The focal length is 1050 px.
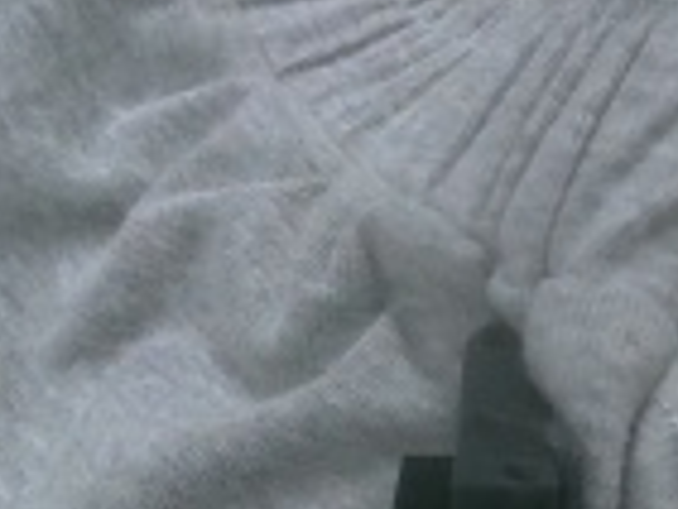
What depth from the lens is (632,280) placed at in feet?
0.301

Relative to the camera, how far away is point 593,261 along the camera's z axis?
9.4 centimetres

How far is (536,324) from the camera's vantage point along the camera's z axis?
0.094m

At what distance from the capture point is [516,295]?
10.1 cm
